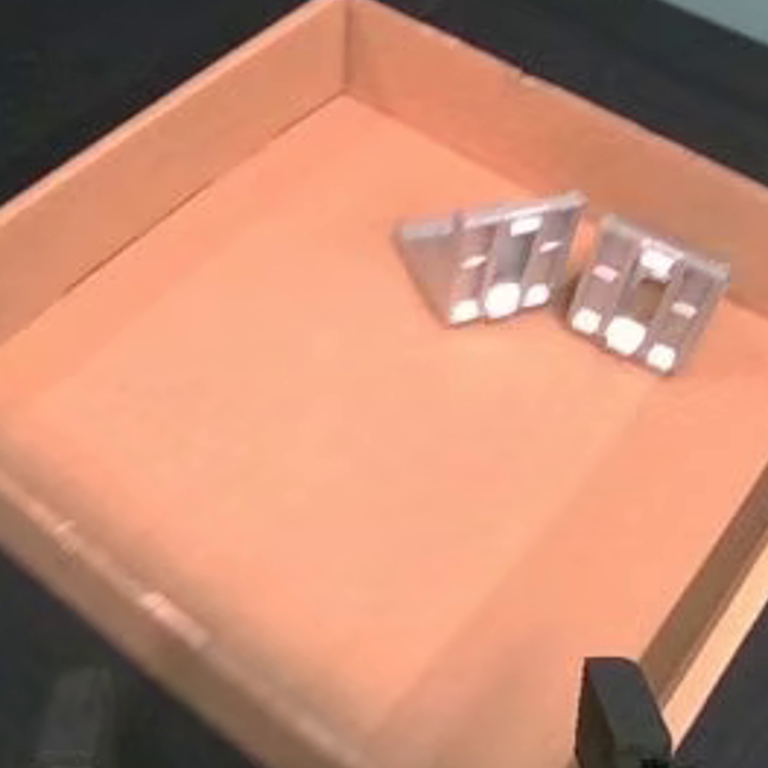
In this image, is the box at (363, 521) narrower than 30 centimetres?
Yes
